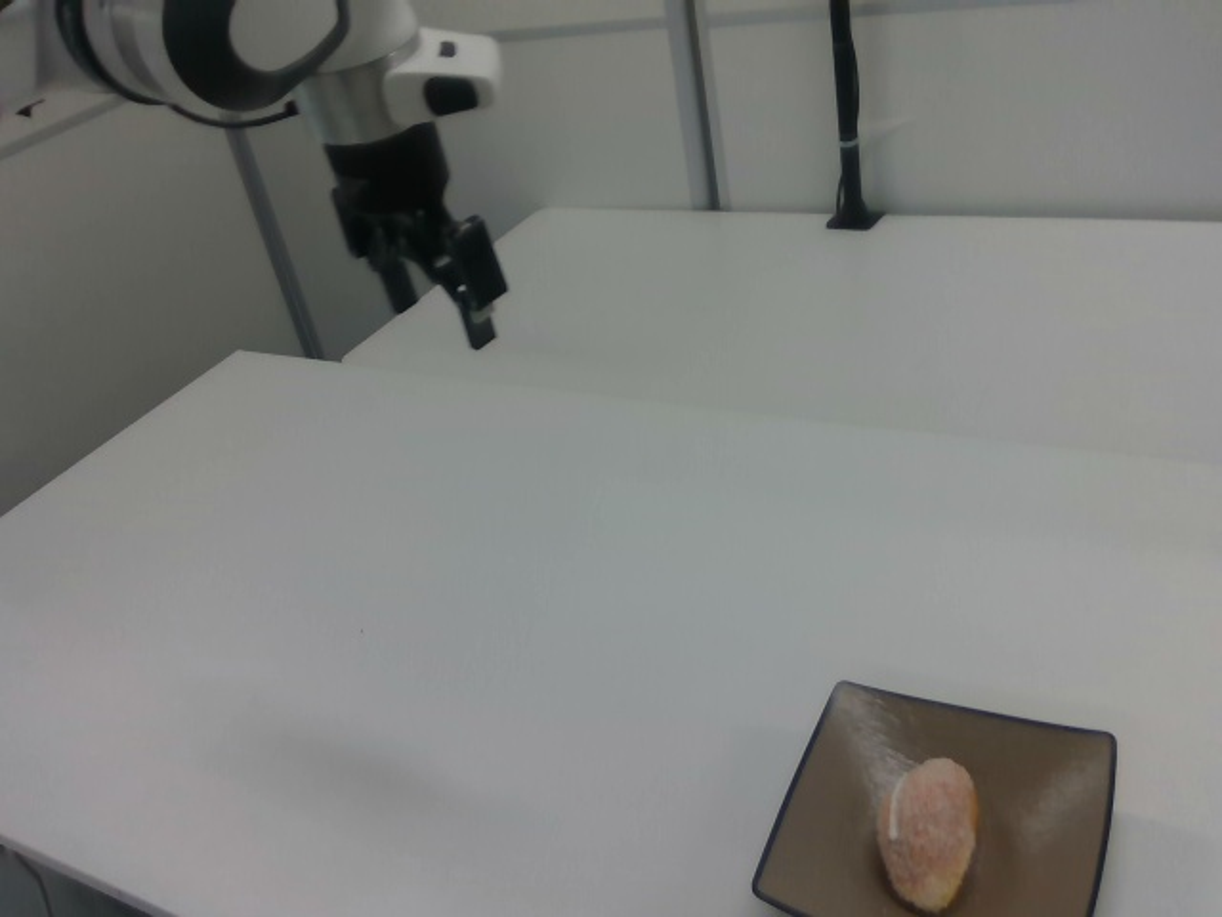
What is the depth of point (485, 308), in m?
0.82
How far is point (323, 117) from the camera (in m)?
0.72
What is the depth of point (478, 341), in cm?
83.3
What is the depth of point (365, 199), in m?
0.76
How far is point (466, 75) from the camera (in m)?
0.71
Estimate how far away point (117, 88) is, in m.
0.66
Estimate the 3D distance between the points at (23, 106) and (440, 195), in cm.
25.0
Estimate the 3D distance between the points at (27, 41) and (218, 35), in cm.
12.8
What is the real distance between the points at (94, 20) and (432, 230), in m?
0.24
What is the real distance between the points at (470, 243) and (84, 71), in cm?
24.6
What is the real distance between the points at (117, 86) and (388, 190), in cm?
17.0
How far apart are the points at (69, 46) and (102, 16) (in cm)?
4.4
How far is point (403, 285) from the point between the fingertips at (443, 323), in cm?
4.7
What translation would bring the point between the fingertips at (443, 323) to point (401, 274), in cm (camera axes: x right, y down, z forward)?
-3.3, -3.9, 1.0
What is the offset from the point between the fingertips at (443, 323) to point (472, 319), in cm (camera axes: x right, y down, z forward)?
2.7, 0.3, -4.9
